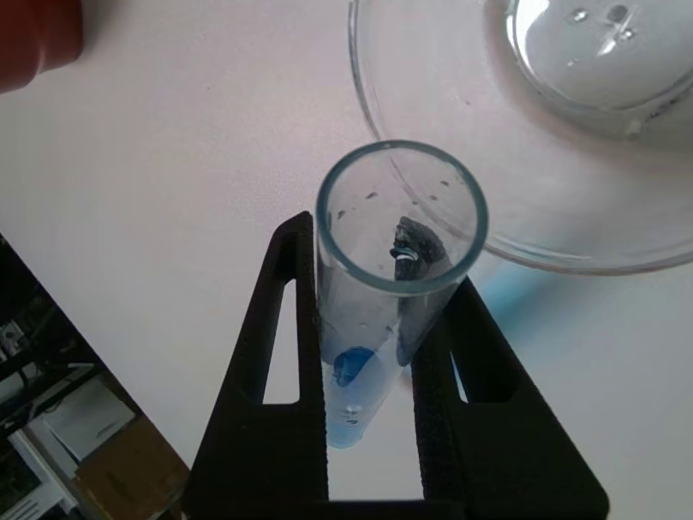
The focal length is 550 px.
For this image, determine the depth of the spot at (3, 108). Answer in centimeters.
33.6 cm
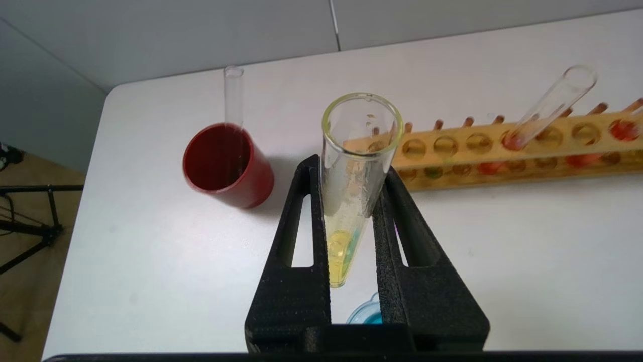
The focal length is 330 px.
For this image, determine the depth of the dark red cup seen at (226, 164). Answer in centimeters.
42.0 cm
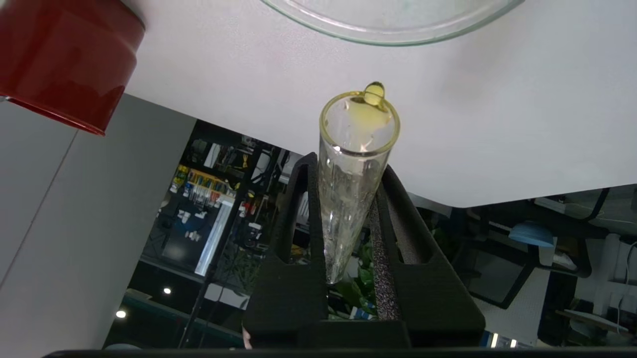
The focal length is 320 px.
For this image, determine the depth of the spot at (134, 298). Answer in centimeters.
351.0 cm
